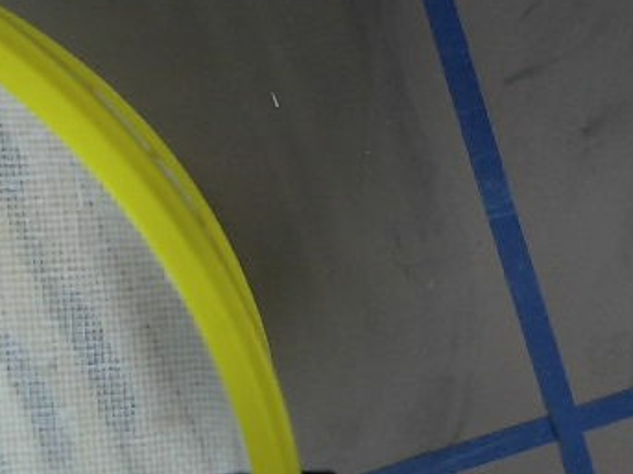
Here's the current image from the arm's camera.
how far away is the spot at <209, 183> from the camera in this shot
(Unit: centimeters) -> 28.3
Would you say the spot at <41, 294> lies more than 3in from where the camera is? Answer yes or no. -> Yes
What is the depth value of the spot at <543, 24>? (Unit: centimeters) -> 29.0
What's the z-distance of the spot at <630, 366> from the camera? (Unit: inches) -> 12.2
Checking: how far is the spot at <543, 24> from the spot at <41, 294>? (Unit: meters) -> 0.199
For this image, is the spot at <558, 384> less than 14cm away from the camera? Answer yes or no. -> No
